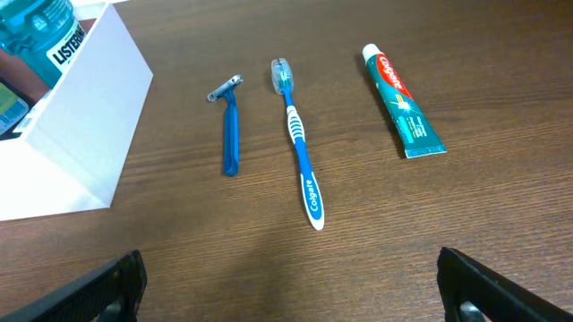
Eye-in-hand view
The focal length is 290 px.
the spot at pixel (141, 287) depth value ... 95 millimeters
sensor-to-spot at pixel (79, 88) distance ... 234 millimeters
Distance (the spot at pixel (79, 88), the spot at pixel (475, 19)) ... 435 millimeters
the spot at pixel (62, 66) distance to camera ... 245 millimeters
